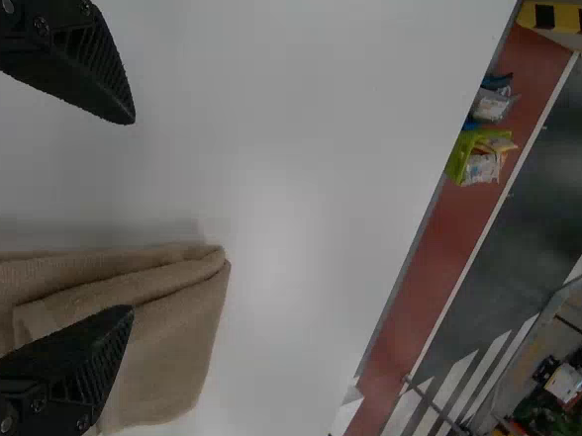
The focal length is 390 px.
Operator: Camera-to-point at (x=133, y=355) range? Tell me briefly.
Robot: Roughly 30.7 cm.
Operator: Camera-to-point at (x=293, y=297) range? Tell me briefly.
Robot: Roughly 48.4 cm.
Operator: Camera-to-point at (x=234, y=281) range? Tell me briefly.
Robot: Roughly 40.9 cm.
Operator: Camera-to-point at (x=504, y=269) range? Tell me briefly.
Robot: Roughly 374.9 cm.
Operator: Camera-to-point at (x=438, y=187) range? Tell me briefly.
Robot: Roughly 223.7 cm.
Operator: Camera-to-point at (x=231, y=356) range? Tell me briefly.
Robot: Roughly 47.0 cm.
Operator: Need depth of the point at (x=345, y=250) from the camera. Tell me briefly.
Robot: 49.8 cm, roughly.
